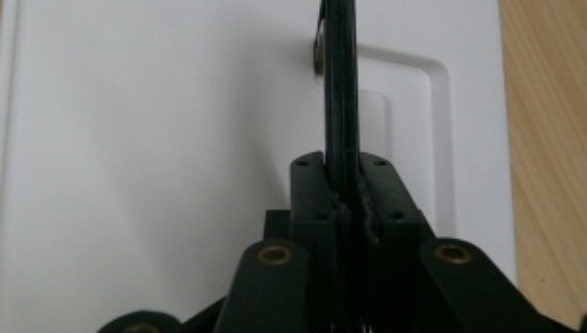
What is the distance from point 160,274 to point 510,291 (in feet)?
0.405

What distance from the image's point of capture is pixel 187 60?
0.167m

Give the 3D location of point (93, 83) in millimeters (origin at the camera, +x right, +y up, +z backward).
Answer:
(-70, 29, -148)

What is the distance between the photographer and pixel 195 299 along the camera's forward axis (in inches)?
6.31

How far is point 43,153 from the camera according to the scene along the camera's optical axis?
13.4 cm

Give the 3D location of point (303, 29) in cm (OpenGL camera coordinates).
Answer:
(0.4, 6.2, -18.8)

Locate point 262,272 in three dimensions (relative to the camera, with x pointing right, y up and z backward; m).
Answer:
(-0.005, -0.017, -0.067)

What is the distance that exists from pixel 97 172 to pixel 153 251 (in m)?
0.034

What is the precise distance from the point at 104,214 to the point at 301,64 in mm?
101

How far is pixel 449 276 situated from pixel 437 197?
0.163 m

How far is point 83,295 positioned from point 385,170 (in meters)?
0.104

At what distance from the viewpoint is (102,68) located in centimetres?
15.1

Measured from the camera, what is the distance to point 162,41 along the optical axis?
0.164 metres

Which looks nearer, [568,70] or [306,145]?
[306,145]

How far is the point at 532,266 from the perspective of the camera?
274mm

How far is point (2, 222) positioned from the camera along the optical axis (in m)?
0.125

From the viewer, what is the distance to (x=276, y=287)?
0.206 feet

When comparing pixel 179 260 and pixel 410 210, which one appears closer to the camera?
pixel 410 210

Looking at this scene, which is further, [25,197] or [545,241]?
[545,241]

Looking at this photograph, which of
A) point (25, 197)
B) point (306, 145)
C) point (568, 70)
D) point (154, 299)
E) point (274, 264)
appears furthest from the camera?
point (568, 70)

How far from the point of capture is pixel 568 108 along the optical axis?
11.88 inches

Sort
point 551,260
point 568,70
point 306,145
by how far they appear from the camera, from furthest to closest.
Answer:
point 568,70
point 551,260
point 306,145
